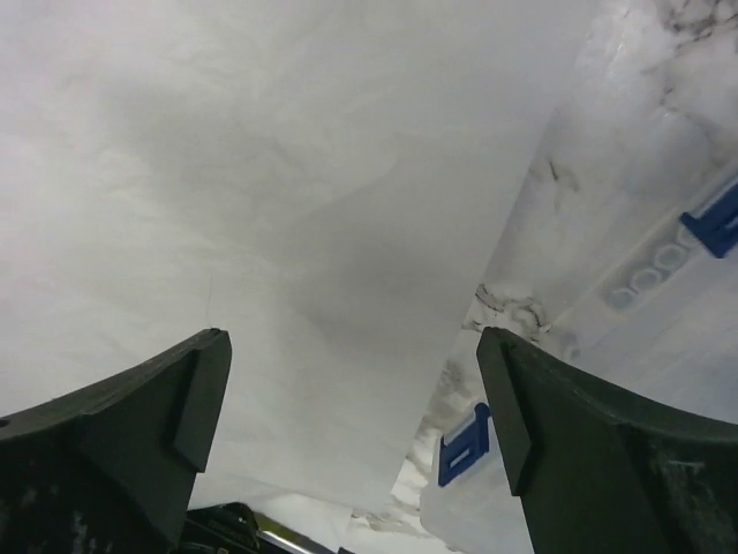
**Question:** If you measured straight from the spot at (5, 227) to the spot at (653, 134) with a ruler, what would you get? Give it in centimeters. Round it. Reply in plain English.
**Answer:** About 26 cm apart.

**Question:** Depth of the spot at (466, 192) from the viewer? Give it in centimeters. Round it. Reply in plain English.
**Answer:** About 16 cm from the camera.

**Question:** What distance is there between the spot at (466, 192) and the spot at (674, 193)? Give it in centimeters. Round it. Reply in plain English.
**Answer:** The distance is about 7 cm.

